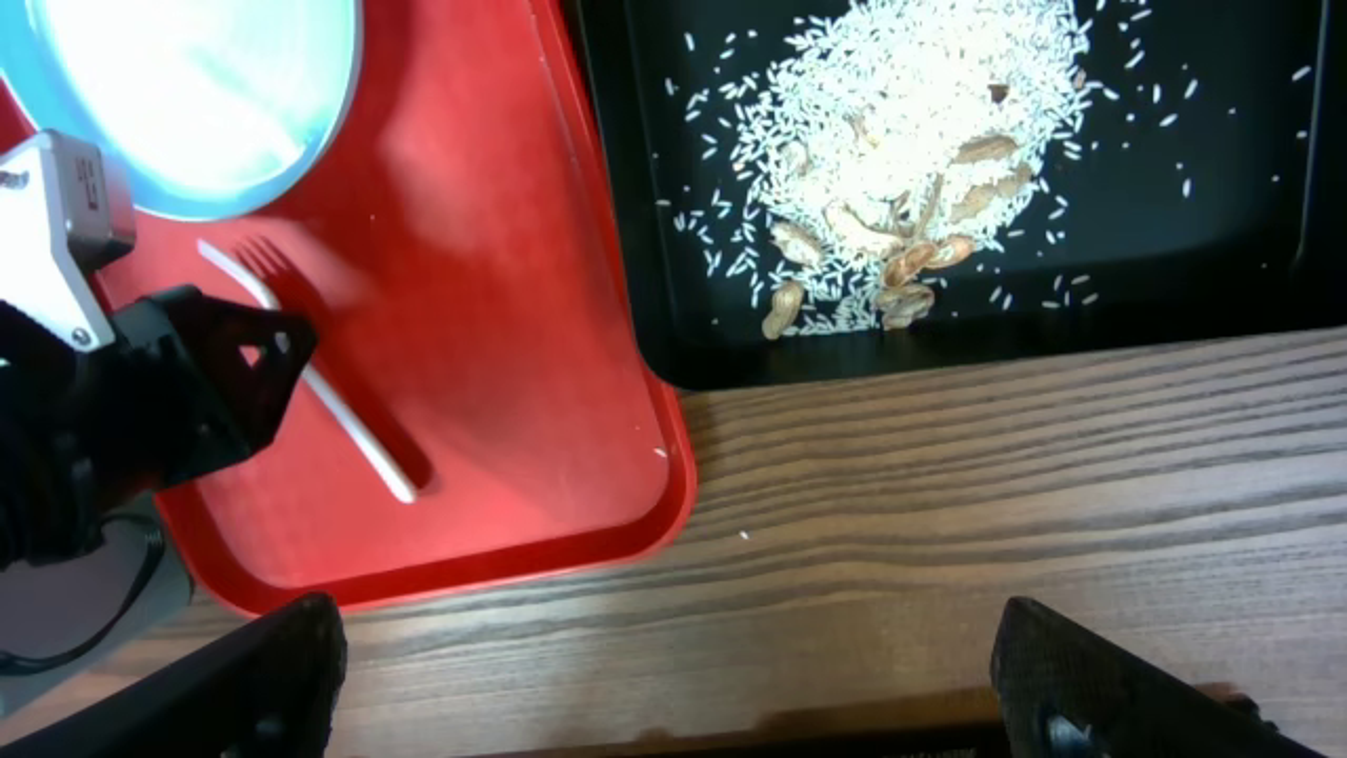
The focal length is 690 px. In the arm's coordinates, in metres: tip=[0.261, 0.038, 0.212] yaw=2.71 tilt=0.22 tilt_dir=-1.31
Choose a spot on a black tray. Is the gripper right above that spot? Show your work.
Black tray: at (1217, 264)
Where the gripper would land: (738, 329)
Offset right in the picture ≈ 0.186 m
Offset up in the picture ≈ 0.033 m
Picture right, in the arm's axes = (cos(yaw), sin(yaw)) = (cos(2.71), sin(2.71)) = (-0.908, 0.418)
Picture up, in the arm's axes = (-sin(yaw), cos(yaw)) = (-0.418, -0.908)
Move = offset right × picture right + offset up × picture up = 0.186 × (-0.908, 0.418) + 0.033 × (-0.418, -0.908) = (-0.183, 0.048) m
New position = tip + move = (0.261, 0.038) + (-0.183, 0.048) = (0.078, 0.086) m
Distance to move = √((-0.183)² + 0.048²) = 0.189 m
Lined up (within 0.02 m)? 0.189 ≥ 0.02, so no
